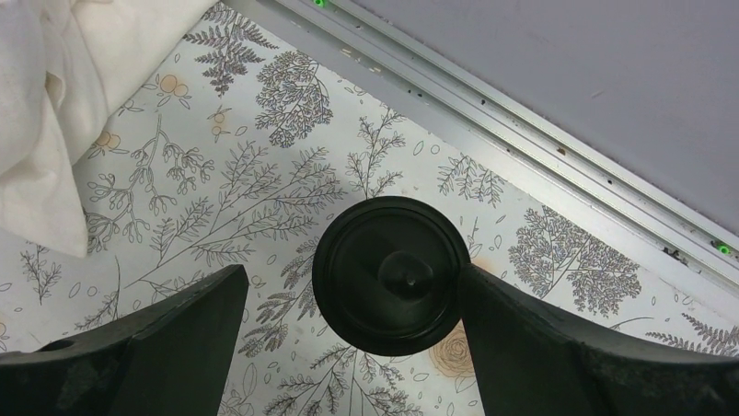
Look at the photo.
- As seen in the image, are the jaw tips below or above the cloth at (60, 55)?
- below
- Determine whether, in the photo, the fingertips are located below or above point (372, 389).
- above
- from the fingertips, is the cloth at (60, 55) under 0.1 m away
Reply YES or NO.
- NO
